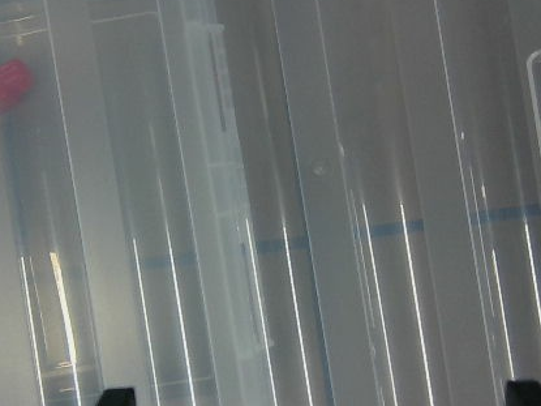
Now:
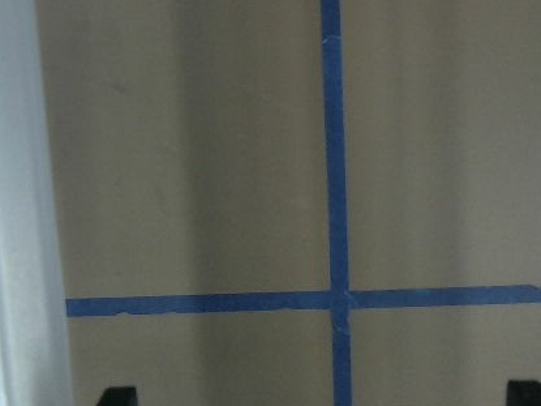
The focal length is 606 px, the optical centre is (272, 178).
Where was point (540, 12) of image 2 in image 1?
out of view
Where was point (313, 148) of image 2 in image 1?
out of view
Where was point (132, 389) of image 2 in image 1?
on the gripper
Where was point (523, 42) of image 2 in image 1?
out of view
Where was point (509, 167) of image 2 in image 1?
out of view
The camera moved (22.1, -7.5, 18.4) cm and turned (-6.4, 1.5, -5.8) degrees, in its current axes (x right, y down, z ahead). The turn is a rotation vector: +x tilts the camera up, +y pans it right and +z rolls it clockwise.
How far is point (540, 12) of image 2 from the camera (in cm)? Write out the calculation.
Same point in image 1: out of view, so can't triangulate
Depth ≈ 30.7 cm
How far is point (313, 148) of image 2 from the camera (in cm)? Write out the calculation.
Same point in image 1: out of view, so can't triangulate
Depth ≈ 31.5 cm
